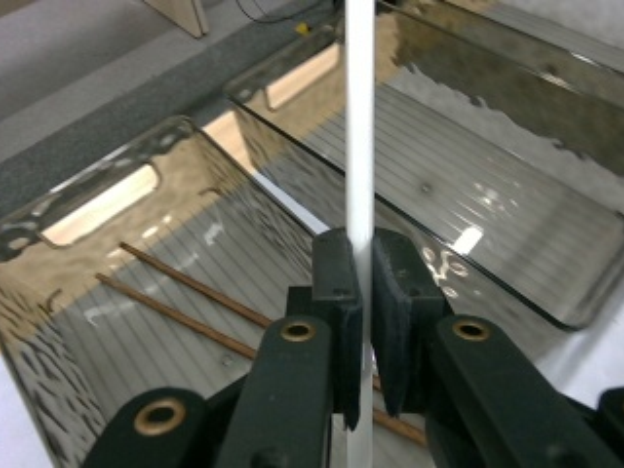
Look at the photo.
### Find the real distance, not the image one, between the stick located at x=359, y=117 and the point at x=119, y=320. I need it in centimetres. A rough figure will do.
About 26 centimetres.

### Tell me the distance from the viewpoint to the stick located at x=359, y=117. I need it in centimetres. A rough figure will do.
About 9 centimetres.

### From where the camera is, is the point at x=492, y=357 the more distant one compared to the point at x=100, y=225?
No.

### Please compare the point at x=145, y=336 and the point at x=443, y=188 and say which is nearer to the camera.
The point at x=145, y=336.

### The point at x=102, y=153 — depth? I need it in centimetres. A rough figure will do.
About 132 centimetres.

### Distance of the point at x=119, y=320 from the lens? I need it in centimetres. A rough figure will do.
About 29 centimetres.

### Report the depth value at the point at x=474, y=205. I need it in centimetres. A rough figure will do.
About 31 centimetres.

